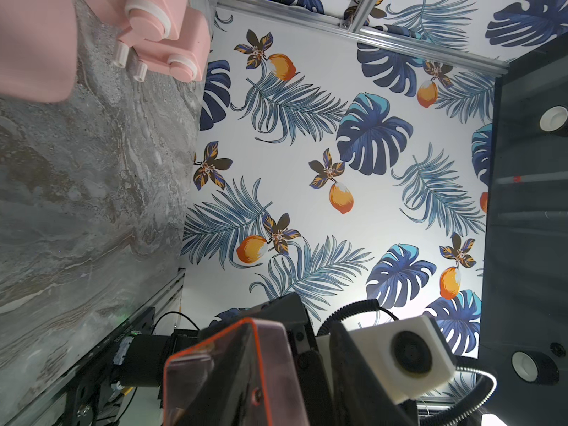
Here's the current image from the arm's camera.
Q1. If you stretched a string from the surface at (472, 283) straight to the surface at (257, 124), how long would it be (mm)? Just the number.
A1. 824

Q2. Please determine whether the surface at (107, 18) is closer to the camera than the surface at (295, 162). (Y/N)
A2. Y

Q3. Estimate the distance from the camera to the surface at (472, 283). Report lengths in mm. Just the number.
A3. 756

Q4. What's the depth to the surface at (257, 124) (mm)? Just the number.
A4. 689

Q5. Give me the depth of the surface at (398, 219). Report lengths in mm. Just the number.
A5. 727

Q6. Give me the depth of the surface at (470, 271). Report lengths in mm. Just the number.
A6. 755

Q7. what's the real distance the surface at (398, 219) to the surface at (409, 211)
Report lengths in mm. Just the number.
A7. 44

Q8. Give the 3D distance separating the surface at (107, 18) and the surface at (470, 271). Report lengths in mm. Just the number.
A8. 999

